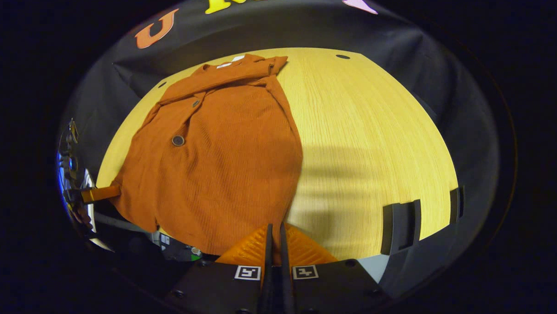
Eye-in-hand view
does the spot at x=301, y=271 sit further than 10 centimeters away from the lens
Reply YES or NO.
NO
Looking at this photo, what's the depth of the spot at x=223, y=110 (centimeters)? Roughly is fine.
Approx. 25 centimeters
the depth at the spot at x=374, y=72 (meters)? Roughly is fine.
Approx. 0.32 meters
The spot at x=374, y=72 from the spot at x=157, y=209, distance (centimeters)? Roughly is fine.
Approx. 64 centimeters
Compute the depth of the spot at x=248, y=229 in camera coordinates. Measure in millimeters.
Approx. 138 millimeters
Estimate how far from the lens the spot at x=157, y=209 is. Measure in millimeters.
Approx. 143 millimeters
